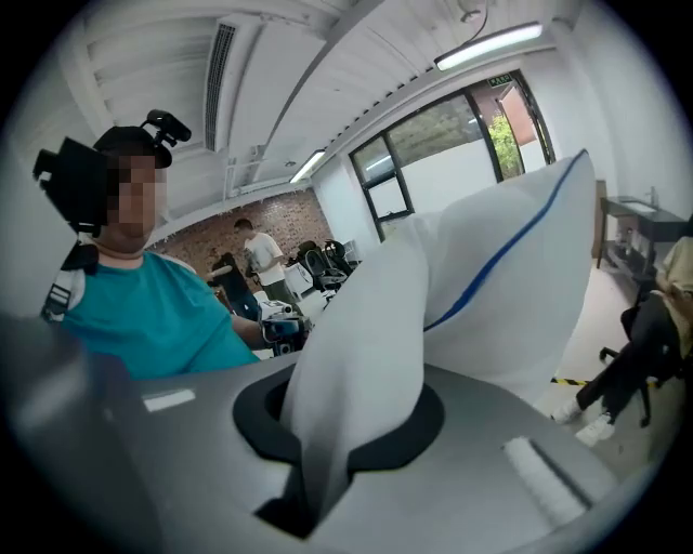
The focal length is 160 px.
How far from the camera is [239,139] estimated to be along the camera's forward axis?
4.319 ft

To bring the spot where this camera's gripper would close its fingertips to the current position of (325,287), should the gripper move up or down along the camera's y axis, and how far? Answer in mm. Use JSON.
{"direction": "down", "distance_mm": 197}

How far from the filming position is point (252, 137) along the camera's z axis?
4.658 ft

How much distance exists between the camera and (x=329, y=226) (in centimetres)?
438.4

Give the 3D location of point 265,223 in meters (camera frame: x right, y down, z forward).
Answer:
(-1.728, -1.039, 3.342)

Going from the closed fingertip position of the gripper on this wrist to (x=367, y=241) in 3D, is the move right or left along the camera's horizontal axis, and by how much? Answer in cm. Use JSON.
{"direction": "right", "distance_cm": 55.0}

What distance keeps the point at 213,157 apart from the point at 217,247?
67.88 inches

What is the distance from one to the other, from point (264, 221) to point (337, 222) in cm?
176.0

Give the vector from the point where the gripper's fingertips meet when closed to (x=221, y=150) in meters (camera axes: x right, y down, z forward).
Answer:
(-1.566, -1.588, 1.414)

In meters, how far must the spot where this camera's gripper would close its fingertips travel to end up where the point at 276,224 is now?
3.870

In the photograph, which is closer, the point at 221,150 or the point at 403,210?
the point at 221,150

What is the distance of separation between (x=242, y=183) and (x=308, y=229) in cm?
184.0

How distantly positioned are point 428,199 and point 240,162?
3236 millimetres

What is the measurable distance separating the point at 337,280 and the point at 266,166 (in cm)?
265.3

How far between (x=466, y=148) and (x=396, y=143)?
1.212m

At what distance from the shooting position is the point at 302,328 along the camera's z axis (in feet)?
1.068

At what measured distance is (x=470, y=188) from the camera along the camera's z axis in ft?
6.727

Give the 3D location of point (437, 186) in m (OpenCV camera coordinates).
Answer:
(1.600, -1.434, 2.397)

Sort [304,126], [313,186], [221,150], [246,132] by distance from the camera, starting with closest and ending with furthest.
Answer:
[246,132] < [221,150] < [304,126] < [313,186]

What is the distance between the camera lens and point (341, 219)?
394.4cm

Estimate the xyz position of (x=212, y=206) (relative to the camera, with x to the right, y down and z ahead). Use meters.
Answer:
(-2.614, -1.282, 2.621)

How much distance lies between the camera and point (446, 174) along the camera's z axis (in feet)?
7.235

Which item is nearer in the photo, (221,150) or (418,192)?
(221,150)

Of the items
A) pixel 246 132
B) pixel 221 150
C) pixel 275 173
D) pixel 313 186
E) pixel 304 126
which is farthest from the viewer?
pixel 313 186

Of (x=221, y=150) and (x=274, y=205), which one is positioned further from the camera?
(x=274, y=205)

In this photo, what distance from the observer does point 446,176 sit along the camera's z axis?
222.4 cm

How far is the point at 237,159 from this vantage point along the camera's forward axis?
6.408 ft
